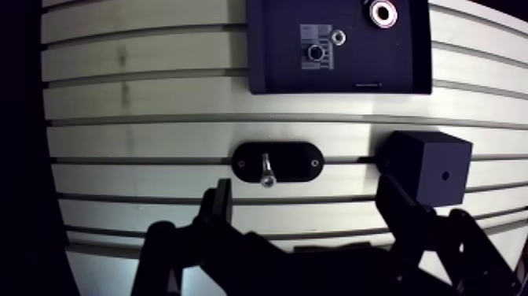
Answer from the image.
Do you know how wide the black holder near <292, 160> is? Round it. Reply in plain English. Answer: I'd say 5 cm.
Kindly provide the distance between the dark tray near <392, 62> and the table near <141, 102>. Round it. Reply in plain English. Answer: They're about 29 cm apart.
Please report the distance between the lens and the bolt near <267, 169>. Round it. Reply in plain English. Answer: It's 30 cm away.
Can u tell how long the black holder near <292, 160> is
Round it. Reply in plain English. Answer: Around 11 cm, longest side.
